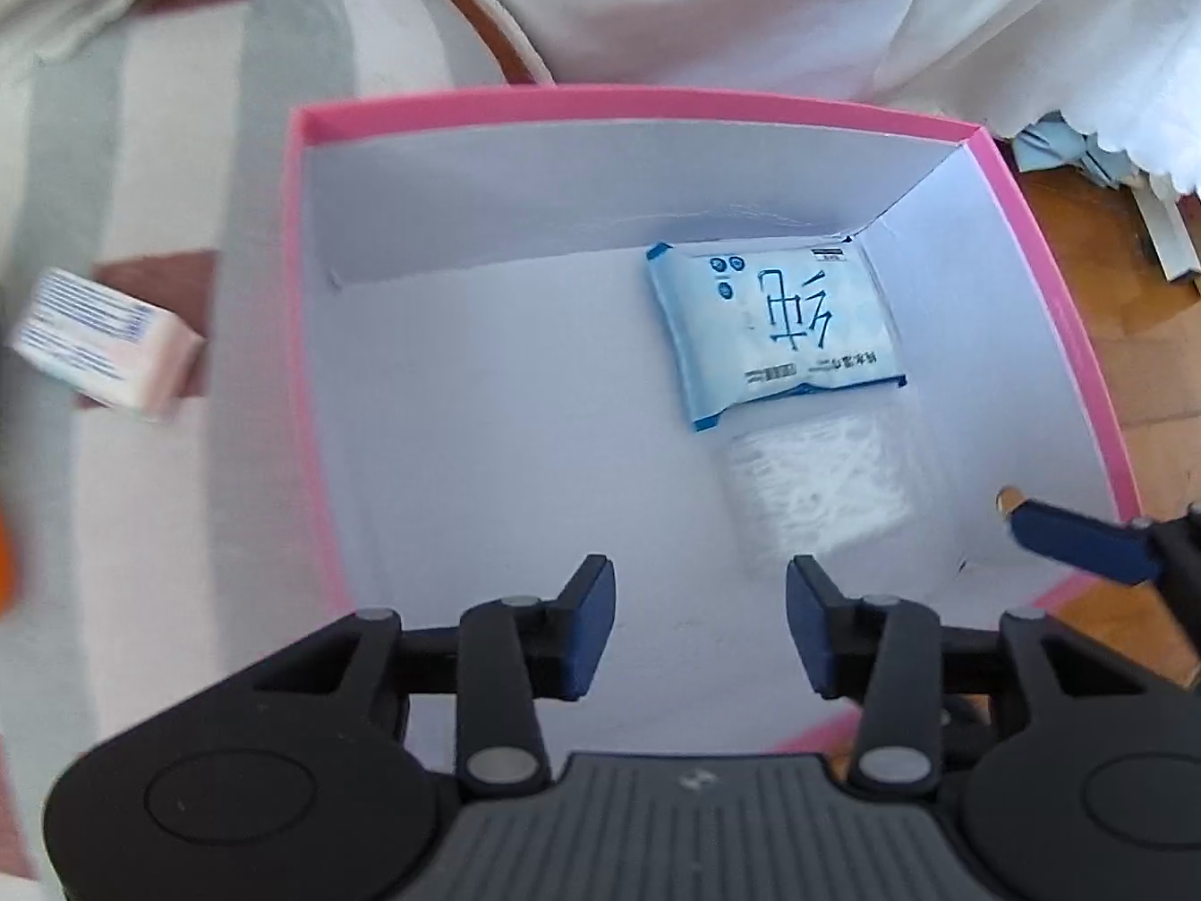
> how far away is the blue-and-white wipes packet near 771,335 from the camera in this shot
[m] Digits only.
0.292
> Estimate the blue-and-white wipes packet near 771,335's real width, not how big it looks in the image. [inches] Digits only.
2.8
